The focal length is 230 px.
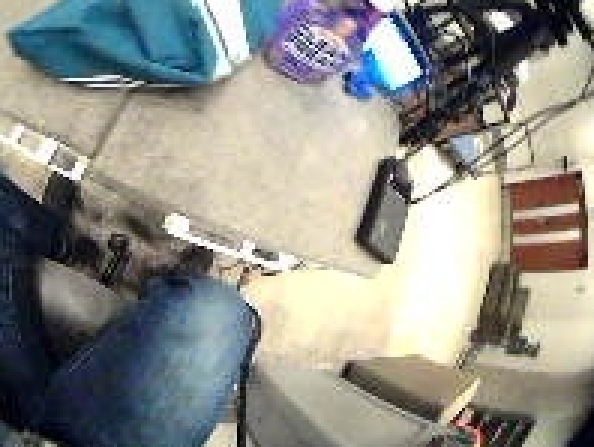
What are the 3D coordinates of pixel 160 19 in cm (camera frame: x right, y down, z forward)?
(-11.0, -17.8, 12.2)

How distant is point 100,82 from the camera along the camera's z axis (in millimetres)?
119

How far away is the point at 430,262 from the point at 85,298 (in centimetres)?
182.4

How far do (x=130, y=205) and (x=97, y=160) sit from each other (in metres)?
0.581

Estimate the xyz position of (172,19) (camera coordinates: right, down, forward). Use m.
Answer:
(-0.103, -0.184, 0.130)

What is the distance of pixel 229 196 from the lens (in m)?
0.209

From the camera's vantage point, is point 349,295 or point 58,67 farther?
point 349,295

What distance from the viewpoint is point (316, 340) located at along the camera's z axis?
108.5 centimetres

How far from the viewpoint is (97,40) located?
0.086 m

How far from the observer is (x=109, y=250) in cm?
56.3

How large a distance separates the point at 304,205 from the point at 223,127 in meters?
0.124

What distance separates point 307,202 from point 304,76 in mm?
154

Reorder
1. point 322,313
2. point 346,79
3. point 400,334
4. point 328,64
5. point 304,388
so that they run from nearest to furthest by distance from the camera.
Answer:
1. point 328,64
2. point 346,79
3. point 304,388
4. point 322,313
5. point 400,334

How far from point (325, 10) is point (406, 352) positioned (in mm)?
1875

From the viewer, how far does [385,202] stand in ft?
1.014

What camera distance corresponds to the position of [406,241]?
4.610 feet

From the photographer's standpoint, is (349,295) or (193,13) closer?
(193,13)

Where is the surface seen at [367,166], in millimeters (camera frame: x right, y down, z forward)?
(106, -80, 327)

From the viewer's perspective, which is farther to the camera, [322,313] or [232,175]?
[322,313]

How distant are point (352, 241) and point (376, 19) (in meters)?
0.255

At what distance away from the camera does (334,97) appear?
0.295 meters

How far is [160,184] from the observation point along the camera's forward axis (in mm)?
172

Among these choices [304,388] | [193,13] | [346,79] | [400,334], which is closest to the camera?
[193,13]
